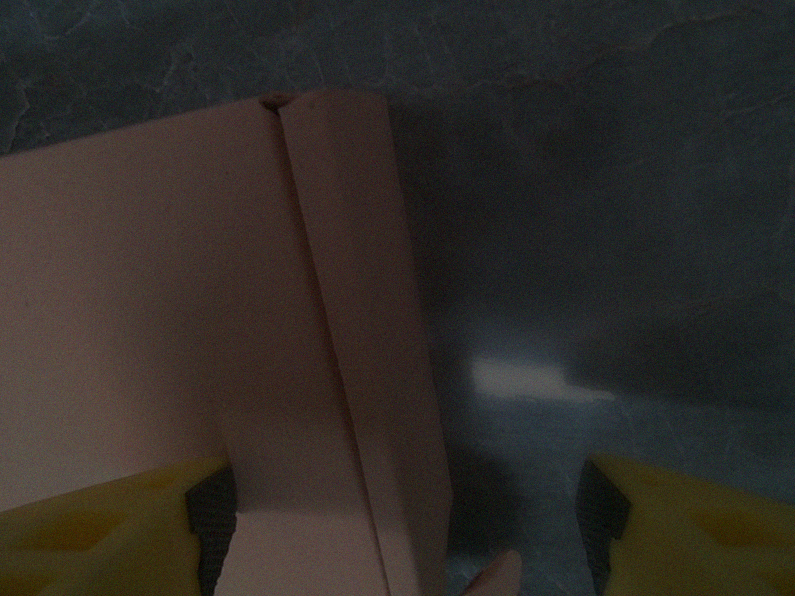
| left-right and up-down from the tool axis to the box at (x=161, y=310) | Left 0.04 metres; up 0.03 metres |
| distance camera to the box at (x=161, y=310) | 0.09 metres |
